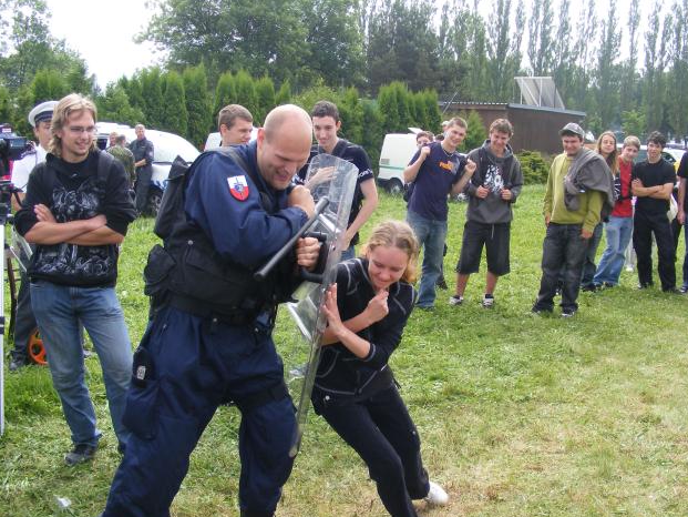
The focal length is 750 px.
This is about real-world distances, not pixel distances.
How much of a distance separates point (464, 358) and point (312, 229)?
12.6ft

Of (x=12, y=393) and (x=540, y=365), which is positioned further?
(x=540, y=365)

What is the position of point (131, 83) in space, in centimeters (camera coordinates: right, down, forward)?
(-641, -526, 2257)

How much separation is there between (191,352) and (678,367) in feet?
16.5

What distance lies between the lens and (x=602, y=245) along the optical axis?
42.8 ft

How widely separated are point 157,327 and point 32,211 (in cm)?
150

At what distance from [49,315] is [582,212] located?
583 centimetres

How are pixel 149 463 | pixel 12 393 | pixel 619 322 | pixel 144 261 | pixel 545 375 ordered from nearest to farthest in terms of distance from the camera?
pixel 149 463 < pixel 12 393 < pixel 545 375 < pixel 619 322 < pixel 144 261

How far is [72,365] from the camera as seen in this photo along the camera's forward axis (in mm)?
4082

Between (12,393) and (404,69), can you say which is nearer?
(12,393)

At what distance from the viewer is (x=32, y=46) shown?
52096 mm

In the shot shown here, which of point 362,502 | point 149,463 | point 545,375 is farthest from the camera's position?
point 545,375

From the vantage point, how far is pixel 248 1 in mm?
54323

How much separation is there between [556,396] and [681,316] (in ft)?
11.4

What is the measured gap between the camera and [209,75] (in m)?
52.8

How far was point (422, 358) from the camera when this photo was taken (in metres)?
6.46

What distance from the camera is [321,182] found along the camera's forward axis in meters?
3.19

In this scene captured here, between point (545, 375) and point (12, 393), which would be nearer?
point (12, 393)

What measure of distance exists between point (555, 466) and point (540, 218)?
12410 millimetres

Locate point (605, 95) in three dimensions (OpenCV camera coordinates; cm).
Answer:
(1992, -1236, 5667)

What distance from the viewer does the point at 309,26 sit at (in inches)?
2309

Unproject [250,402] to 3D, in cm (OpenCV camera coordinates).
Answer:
(-37, 57, 300)

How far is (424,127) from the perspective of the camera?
2762 cm
